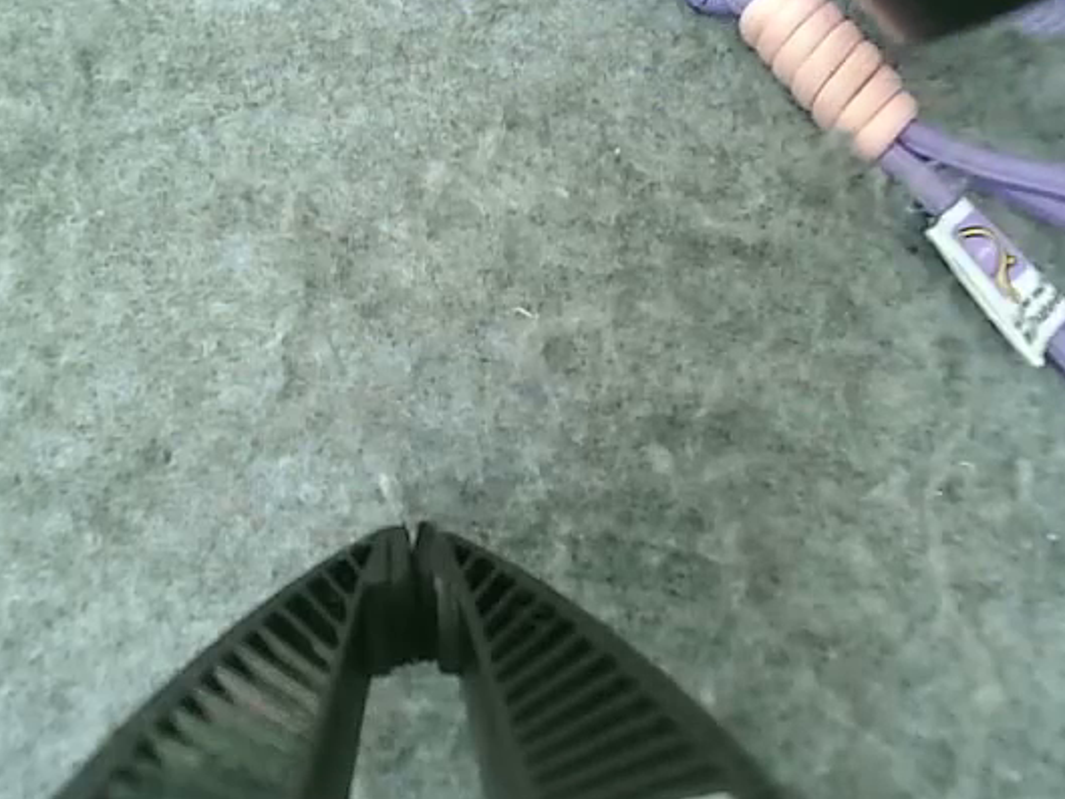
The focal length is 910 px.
If the picture were mirrored horizontally, on which side of the pink bead grip would the tag @ 1023,304 show up, left or right?
1. left 2. right
Answer: 1. left
To drag a selection box from the center of the tag @ 1023,304 to the center of the pink bead grip in top-origin pixel coordinates, would the y displacement be negative or positive?
1. positive 2. negative
Answer: 2. negative
If you read the image row by row starting at the top edge, which of the tag @ 1023,304 or the pink bead grip comes up first?
1. the pink bead grip 2. the tag
Answer: 1. the pink bead grip
Suppose a tracker confused the two and placed the tag @ 1023,304 at the pink bead grip's location. In the image, is its error toward the left or right?
1. left 2. right
Answer: 1. left
